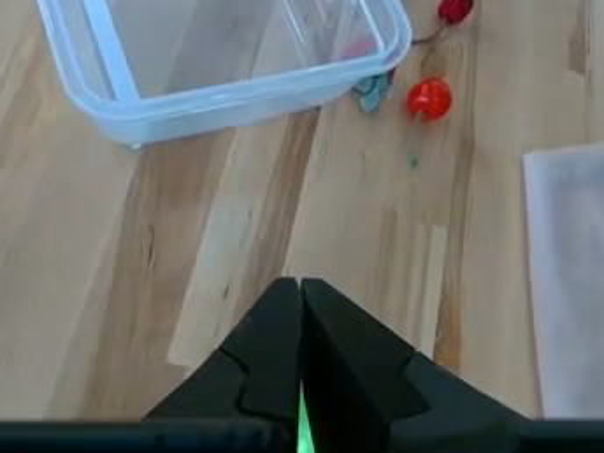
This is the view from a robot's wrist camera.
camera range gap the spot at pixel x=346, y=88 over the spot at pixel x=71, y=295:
0.062 meters.
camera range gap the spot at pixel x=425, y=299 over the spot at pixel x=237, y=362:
0.239 meters.
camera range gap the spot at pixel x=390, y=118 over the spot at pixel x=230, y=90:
0.078 meters.
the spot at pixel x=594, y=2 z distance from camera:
0.430 meters.
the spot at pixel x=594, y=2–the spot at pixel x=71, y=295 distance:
0.416 meters.
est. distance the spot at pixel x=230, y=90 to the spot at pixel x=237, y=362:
0.210 meters.
